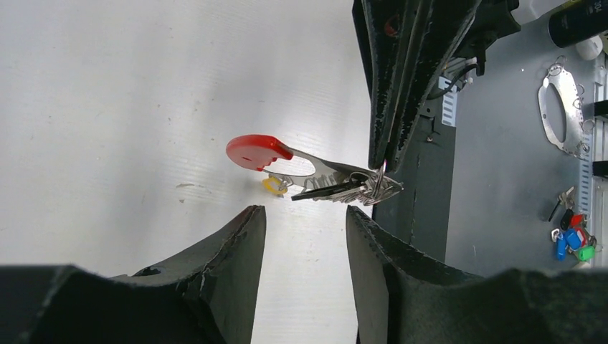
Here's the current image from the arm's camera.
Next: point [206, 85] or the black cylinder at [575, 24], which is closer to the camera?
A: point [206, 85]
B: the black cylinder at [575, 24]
A
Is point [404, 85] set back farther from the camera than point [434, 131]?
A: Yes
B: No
B
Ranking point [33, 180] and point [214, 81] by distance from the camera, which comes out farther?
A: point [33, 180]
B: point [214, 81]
B
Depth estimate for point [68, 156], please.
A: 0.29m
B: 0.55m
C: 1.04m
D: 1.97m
A
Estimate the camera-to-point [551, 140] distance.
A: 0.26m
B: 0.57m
B
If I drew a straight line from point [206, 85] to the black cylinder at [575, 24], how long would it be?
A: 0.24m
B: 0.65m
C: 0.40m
B
